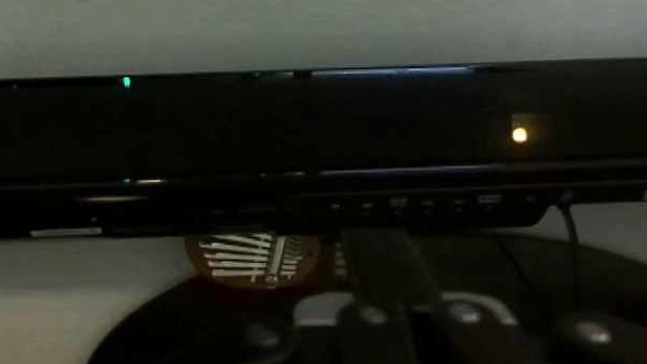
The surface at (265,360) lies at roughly 4.5 in from the camera.
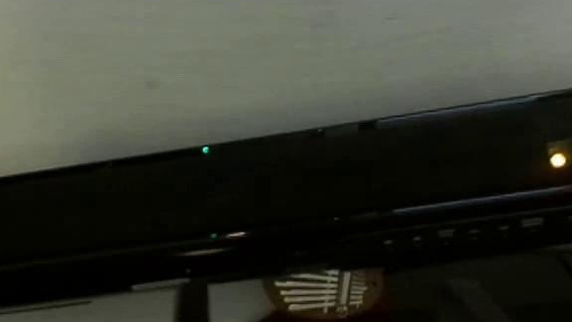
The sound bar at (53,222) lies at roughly 14.3 in from the camera.
